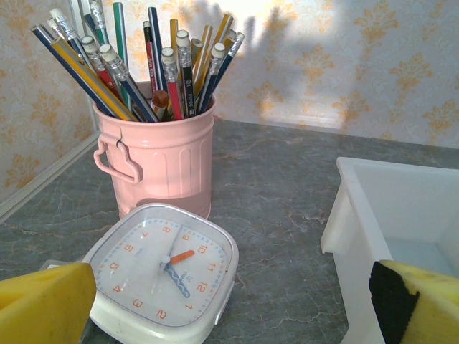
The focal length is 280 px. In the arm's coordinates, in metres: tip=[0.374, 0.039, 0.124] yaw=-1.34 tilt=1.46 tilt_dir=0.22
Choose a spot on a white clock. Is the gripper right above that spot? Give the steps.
White clock: at (165, 264)
Going straight down, the gripper lands: below the image
Offset right in the image: about -0.037 m
Offset up in the image: about 0.063 m
Image right, in the arm's axes = (cos(yaw), sin(yaw)) = (cos(-1.34), sin(-1.34)) = (0.229, -0.973)
Image up, in the arm's axes = (-sin(yaw), cos(yaw)) = (0.973, 0.229)
Move = offset right * image right + offset up * image up = -0.037 * (0.229, -0.973) + 0.063 * (0.973, 0.229) = (0.053, 0.050) m
Target = tip + move = (0.374, 0.039) + (0.053, 0.050) = (0.427, 0.089) m
Length of the move = sqrt(0.053^2 + 0.050^2) = 0.073 m
Lined up (within 0.02 m)? 0.073 >= 0.02, so no
